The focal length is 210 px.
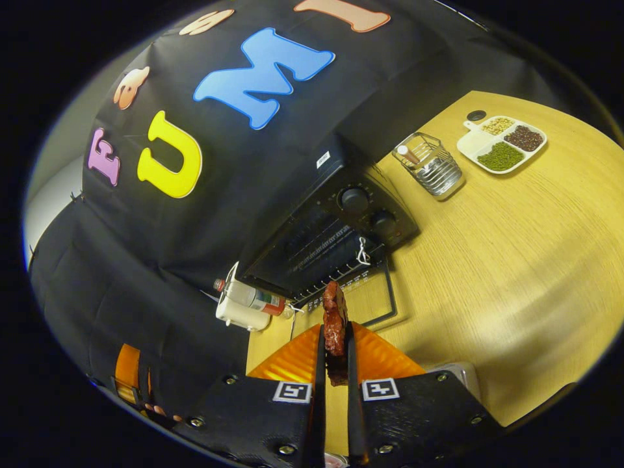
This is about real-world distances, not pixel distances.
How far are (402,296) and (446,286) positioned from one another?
7.3cm

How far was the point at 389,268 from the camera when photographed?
1.094ft

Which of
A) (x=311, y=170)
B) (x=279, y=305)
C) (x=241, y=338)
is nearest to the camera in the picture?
(x=311, y=170)

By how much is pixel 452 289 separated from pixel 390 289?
0.281ft

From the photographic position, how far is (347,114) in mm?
460

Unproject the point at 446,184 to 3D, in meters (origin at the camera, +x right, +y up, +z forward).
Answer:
(0.214, 0.093, 0.276)

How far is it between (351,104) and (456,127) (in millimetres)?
270

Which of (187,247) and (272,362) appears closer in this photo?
(272,362)

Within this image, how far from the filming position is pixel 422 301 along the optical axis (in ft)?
0.799

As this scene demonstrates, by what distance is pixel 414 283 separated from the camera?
274 mm

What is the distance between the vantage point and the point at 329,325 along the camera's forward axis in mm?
108

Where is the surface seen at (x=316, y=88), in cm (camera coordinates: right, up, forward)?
(0.0, 42.7, 41.8)

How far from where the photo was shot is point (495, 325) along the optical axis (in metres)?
0.137

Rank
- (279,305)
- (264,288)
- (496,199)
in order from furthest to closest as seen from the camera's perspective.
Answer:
(279,305) → (264,288) → (496,199)

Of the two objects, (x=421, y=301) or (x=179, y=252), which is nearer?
(x=421, y=301)

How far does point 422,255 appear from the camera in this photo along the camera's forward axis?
28.6cm

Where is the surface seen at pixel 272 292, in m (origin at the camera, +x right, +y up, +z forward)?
(-0.088, -0.143, 0.430)

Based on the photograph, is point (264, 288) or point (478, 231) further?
point (264, 288)

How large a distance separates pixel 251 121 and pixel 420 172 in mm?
484

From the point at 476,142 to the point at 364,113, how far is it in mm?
303

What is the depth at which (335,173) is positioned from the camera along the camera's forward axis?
25.0 centimetres

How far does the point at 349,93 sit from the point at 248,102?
0.276 metres

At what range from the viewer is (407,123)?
1.467 feet
